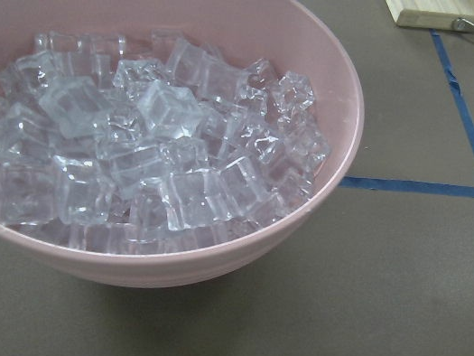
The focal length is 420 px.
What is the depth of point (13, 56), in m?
0.22
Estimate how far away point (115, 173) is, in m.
0.20
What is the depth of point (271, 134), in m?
0.23
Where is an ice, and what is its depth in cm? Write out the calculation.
Pixel: (72, 101)
Opposite edges: (56, 121), (97, 89)
Size in the image = sqrt((97 - 56)**2 + (121 - 89)**2) = 52 px
Physical size ~ 2.7 cm
Distance = focal length * physical size / size in the image = 420 * 2.7 / 52 = 21.8 cm
